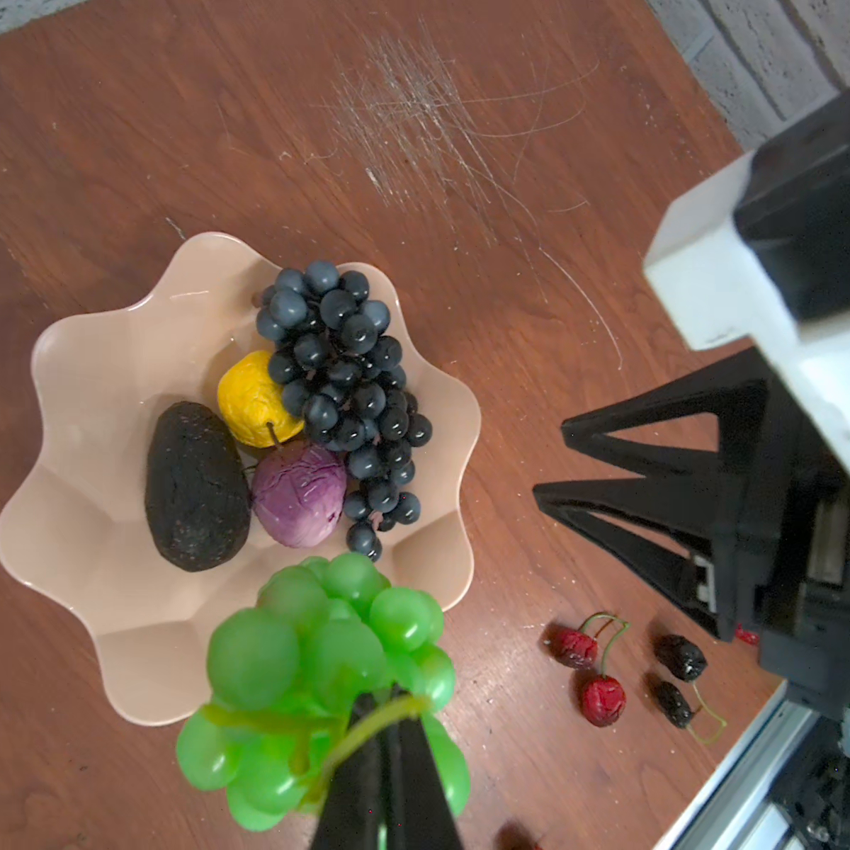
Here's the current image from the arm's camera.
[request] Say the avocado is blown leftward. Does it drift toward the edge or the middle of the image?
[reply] the edge
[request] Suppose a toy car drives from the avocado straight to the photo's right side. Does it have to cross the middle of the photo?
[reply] yes
